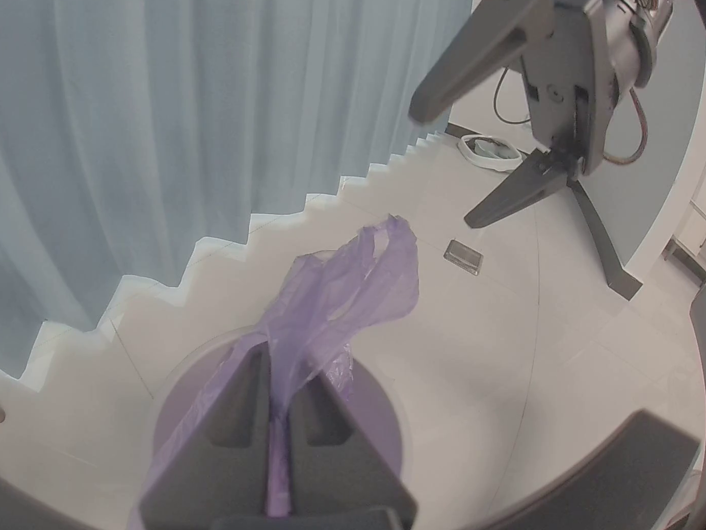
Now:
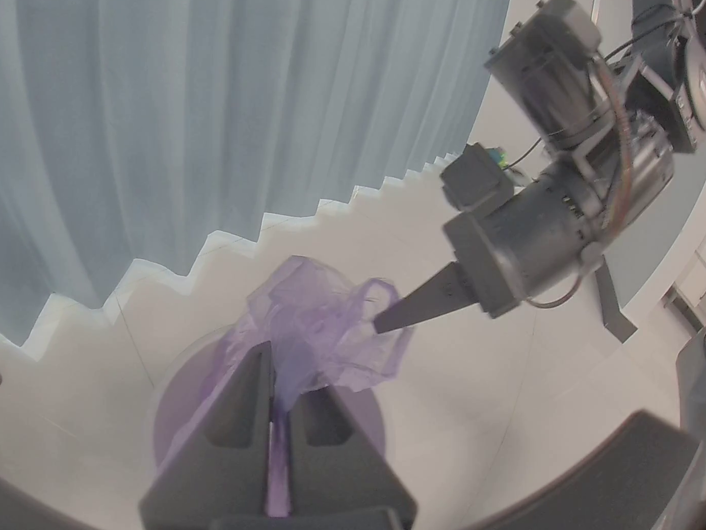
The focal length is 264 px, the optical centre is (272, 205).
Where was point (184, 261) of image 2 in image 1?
[173, 272]
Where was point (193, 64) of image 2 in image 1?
[158, 69]
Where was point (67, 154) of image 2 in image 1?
[39, 176]
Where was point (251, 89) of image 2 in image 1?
[220, 88]
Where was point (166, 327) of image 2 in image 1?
[163, 341]
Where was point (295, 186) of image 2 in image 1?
[279, 183]
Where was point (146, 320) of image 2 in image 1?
[142, 336]
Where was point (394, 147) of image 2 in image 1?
[375, 133]
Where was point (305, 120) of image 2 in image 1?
[280, 114]
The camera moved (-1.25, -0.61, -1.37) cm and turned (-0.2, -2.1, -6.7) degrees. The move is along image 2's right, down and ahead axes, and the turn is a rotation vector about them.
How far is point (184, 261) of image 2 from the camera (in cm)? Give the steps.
Same point in image 1: (173, 272)
Lens distortion: small
Without the rotation = (173, 272) rotated by (0.2, 2.1, 6.7) degrees = (177, 259)
Disparity in x = 177 - 184 = -7 px, too small to triangulate
Estimated depth ≈ 55.1 cm
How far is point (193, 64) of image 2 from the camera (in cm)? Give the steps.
Same point in image 1: (158, 69)
Lens distortion: too large to triangulate
Estimated depth ≈ 38.6 cm
